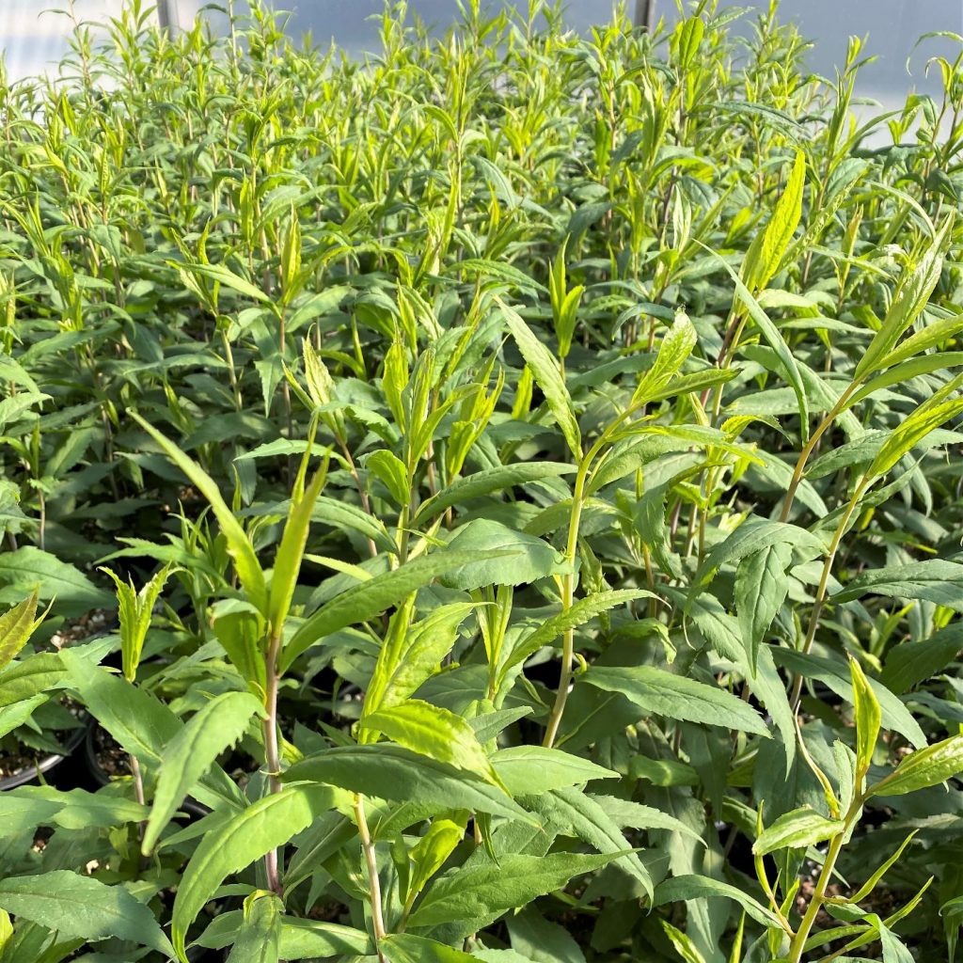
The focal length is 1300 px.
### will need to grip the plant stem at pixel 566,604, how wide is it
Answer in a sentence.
The real-world width of the plant stem at pixel 566,604 is close to 4 millimeters.

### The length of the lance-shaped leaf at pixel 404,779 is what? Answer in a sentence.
The true length of the lance-shaped leaf at pixel 404,779, not its pixel size, is 86 millimeters.

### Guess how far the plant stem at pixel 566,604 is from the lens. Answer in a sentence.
Looking through the camera, the plant stem at pixel 566,604 is about 613 millimeters away.

